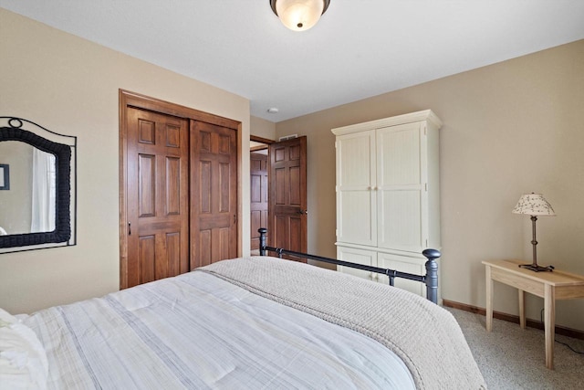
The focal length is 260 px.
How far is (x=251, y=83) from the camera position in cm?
302

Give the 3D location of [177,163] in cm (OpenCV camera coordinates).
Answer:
(-127, -34, 284)

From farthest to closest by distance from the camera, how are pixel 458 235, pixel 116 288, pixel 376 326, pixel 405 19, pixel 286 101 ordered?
pixel 286 101 > pixel 458 235 > pixel 116 288 > pixel 405 19 > pixel 376 326

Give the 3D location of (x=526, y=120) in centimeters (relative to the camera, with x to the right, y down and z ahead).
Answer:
(221, -71, 242)

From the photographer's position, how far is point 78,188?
6.89 feet

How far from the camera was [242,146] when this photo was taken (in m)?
3.41

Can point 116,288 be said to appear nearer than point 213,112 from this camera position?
Yes

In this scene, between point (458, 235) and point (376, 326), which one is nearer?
point (376, 326)

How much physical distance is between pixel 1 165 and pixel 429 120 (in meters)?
3.57

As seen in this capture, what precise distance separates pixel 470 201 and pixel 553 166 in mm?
697

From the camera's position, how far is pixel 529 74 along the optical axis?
241 centimetres

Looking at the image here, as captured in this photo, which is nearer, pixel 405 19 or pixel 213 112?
pixel 405 19

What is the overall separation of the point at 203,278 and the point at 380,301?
3.54 feet

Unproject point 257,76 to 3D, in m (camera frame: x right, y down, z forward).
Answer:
(-0.38, -1.31, 2.84)

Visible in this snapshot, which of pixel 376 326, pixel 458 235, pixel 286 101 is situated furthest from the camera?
pixel 286 101

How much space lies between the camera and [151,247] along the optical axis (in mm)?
2613

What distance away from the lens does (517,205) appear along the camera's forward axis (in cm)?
221

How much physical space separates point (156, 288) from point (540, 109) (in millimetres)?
3458

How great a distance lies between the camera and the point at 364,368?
0.78 m

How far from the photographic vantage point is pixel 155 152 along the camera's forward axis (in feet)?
8.73

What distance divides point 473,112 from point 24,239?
13.5ft

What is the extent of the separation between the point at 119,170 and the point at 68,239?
0.68 m

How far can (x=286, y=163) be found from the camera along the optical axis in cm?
415
